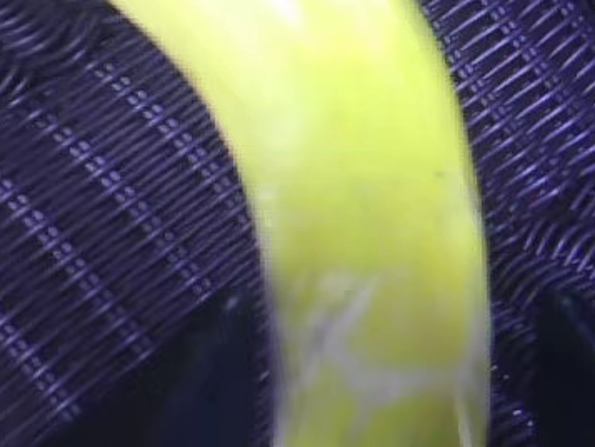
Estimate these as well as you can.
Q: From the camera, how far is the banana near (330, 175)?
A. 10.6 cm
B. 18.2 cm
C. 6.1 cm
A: A.
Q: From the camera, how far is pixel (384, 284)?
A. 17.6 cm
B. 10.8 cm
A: B.
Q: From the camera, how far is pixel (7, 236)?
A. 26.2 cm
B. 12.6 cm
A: A.
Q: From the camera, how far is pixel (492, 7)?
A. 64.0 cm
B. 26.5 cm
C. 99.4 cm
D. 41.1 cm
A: B.
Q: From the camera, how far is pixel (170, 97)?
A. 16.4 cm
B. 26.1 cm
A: B.
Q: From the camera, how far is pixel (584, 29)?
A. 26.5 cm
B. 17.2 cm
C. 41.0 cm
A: A.
